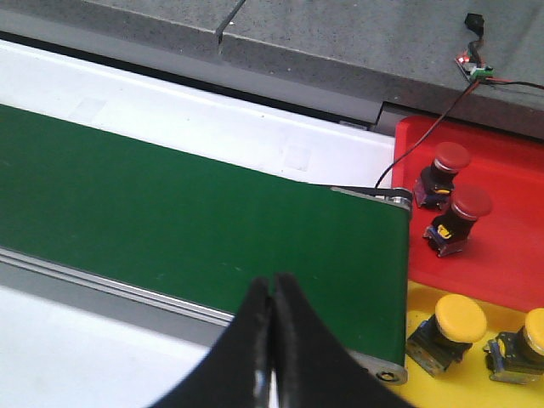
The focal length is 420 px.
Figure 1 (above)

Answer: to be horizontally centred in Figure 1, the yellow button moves left.
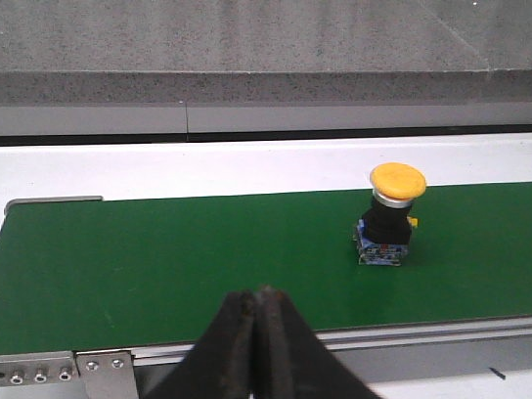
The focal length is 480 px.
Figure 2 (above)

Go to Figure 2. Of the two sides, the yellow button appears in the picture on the right.
